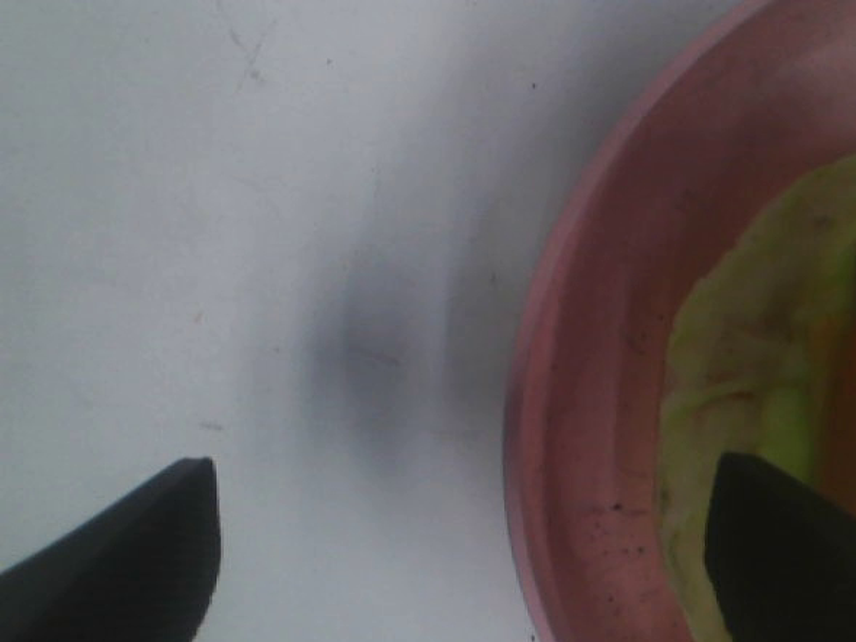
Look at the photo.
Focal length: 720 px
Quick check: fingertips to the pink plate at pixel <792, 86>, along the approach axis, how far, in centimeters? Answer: around 6.7 centimeters
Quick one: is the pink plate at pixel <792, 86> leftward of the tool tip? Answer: no
